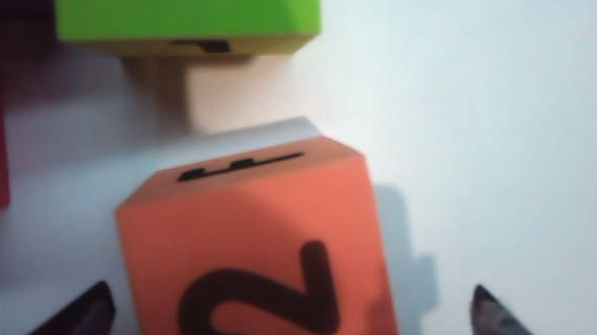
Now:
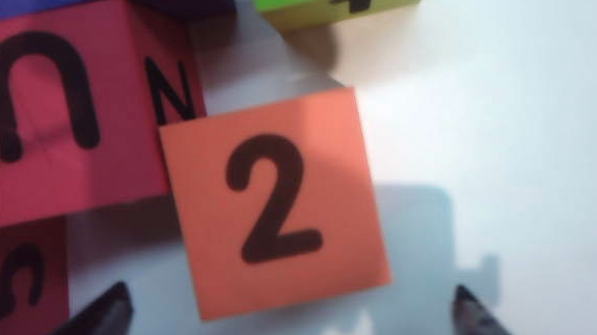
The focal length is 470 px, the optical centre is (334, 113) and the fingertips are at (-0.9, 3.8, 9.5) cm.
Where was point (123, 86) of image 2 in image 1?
out of view
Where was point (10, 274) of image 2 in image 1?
out of view
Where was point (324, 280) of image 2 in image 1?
out of view
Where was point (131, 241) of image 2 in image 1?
out of view
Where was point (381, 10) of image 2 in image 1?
[247, 54]
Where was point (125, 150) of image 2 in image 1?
out of view
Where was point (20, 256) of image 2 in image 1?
out of view
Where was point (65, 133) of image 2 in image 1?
out of view
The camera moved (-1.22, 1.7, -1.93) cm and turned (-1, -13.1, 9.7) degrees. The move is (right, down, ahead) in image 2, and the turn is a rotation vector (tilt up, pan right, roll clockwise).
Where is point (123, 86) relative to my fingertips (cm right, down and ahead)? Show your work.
In image 1: out of view, so can't triangulate
Depth ≈ 11.7 cm
Right of the camera = (x − centre x) × depth / focal length = (123 − 334) × 11.7 / 470 = -5.3 cm
Down from the camera = (y − centre y) × depth / focal length = (86 − 113) × 11.7 / 470 = -0.7 cm
Offset = (right, down, depth) − fingertips = (-5.3, -0.7, 11.7) − (-0.9, 3.8, 9.5) = (-4.4, -4.5, 2.2) cm
Between the fingers? no
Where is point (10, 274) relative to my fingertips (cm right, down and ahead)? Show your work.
In image 1: out of view, so can't triangulate
Depth ≈ 14.1 cm
Right of the camera = (x − centre x) × depth / focal length = (10 − 334) × 14.1 / 470 = -9.7 cm
Down from the camera = (y − centre y) × depth / focal length = (274 − 113) × 14.1 / 470 = 4.8 cm
Offset = (right, down, depth) − fingertips = (-9.7, 4.8, 14.1) − (-0.9, 3.8, 9.5) = (-8.8, 1.0, 4.6) cm
Between the fingers? no
